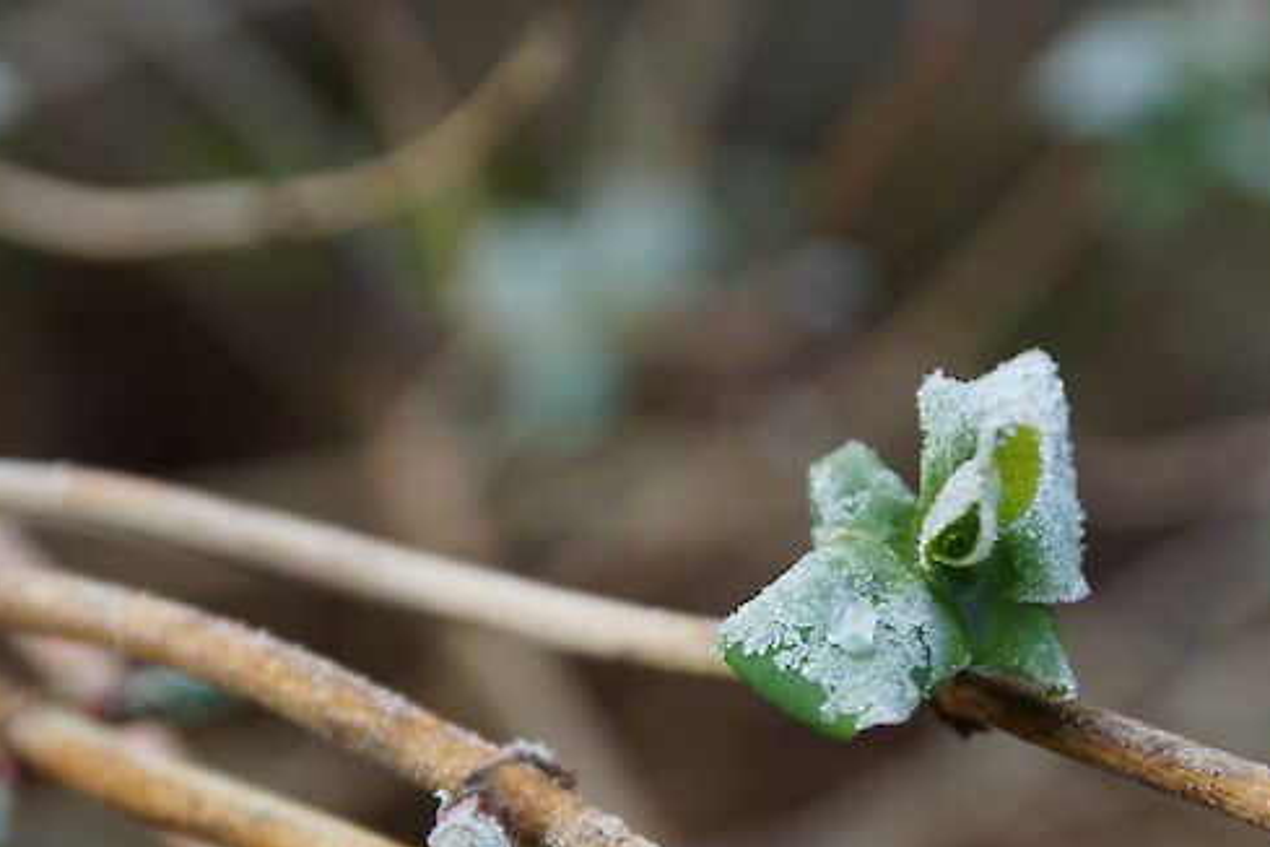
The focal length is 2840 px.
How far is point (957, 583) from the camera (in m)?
0.119
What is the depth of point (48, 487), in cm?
14.0
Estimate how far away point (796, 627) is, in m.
0.116
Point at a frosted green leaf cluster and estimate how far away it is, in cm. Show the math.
Pixel: (925, 562)
Edges: (783, 710), (1066, 398)
Size in the image = sqrt((1066 - 783)^2 + (710 - 398)^2) = 421 px
True size: about 1.7 cm
Depth = focal length * true size / size in the image = 2840 * 1.7 / 421 = 11.5 cm
